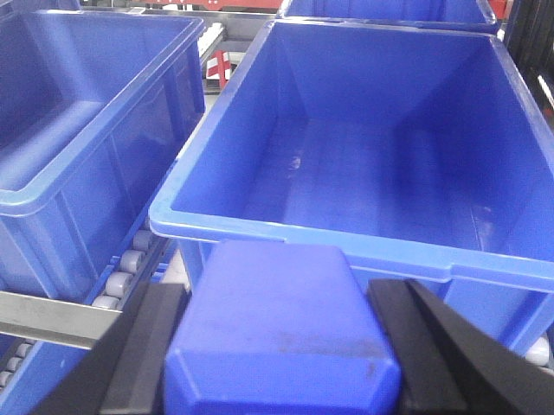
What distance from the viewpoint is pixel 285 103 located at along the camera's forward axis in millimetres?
752

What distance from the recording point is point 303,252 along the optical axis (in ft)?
0.363

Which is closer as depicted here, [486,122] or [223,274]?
[223,274]

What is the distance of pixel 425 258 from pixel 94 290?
379 millimetres

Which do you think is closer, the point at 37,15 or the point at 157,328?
the point at 157,328

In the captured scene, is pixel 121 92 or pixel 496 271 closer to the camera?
pixel 496 271

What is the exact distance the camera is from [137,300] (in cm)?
9.7

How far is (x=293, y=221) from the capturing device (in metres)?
0.571

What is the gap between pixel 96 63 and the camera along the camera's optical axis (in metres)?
0.776

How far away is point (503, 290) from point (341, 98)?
478mm

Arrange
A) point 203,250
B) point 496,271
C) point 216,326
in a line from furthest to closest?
point 203,250 → point 496,271 → point 216,326

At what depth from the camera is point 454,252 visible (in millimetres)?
310

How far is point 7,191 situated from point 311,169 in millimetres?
406

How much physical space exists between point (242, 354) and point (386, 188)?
57.8cm

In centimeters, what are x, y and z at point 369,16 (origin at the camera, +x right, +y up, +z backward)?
(22.3, 43.4, -106.0)

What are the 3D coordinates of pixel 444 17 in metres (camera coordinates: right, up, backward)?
(0.375, 0.397, -0.977)

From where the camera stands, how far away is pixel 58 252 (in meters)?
0.431

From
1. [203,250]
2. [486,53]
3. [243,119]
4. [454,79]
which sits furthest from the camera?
[454,79]

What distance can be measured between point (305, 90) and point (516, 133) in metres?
0.355

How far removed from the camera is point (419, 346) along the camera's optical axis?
0.278 feet

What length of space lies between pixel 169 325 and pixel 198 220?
0.250 meters

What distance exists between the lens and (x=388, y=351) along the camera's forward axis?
76 millimetres

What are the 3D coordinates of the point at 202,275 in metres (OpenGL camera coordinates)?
(-0.018, -0.019, -0.100)
